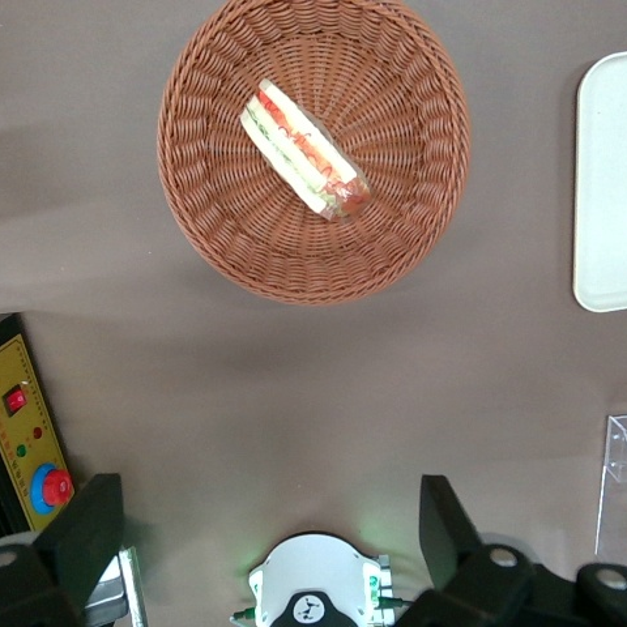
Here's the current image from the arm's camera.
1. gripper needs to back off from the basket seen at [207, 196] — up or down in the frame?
down
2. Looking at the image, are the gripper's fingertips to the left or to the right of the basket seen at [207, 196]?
right
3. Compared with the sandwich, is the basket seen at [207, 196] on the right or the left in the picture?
left
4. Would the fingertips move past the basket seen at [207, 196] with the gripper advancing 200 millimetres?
No.
